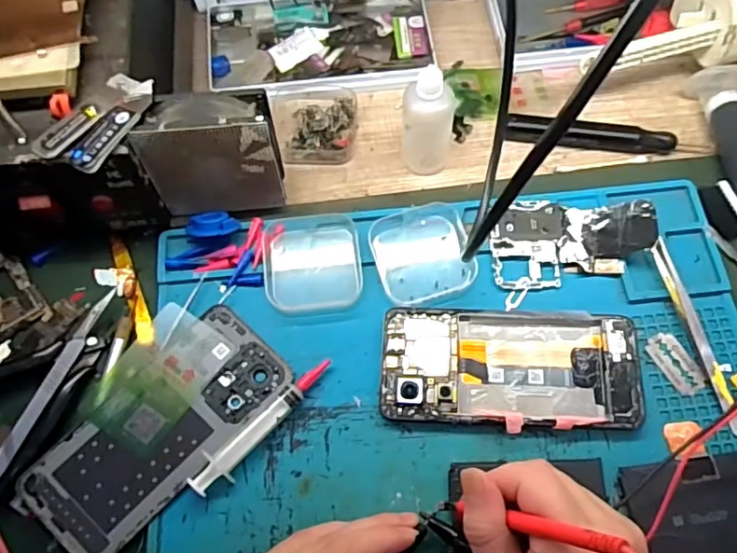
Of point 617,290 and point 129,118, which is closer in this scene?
point 129,118

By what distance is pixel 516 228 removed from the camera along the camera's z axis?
0.393 metres

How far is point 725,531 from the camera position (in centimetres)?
29.8

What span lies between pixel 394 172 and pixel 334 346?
14.2cm

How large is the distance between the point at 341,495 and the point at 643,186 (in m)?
0.297

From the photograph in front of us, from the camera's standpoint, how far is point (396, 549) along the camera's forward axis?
0.272 m

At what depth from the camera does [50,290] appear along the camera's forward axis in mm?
387

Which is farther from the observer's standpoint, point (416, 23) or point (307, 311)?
point (416, 23)

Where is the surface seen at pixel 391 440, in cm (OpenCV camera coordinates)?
(1.4, 10.0, 33.6)

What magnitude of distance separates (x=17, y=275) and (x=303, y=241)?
7.46 inches

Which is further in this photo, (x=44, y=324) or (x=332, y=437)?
(x=44, y=324)

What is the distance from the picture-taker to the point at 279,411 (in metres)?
0.337

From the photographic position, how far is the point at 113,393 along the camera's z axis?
13.66 inches

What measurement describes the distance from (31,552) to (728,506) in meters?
0.392

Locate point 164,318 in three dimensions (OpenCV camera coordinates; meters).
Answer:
(-0.128, 0.028, 0.366)

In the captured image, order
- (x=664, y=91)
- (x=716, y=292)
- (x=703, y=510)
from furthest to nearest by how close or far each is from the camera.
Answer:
1. (x=664, y=91)
2. (x=716, y=292)
3. (x=703, y=510)

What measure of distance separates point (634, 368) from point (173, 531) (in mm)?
289

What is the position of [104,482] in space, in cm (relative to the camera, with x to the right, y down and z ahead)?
(-15.2, 12.0, 32.5)

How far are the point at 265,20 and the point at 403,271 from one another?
10.28 inches

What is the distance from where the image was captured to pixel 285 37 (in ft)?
1.588

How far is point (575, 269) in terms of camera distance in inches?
15.01

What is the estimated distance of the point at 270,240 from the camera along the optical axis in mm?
389

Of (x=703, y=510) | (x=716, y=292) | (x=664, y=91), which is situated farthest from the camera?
(x=664, y=91)
